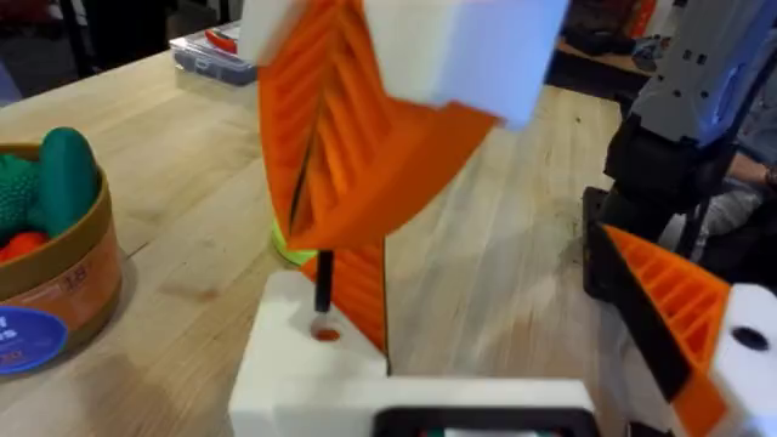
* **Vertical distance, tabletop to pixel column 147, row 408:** 0.000 meters
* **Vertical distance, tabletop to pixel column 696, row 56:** 0.208 meters
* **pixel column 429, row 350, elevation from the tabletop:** 0.000 meters
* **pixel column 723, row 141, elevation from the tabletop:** 0.150 meters
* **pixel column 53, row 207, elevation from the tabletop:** 0.092 meters
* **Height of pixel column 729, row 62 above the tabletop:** 0.211 meters
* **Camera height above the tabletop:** 0.279 meters
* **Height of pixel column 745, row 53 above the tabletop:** 0.218 meters
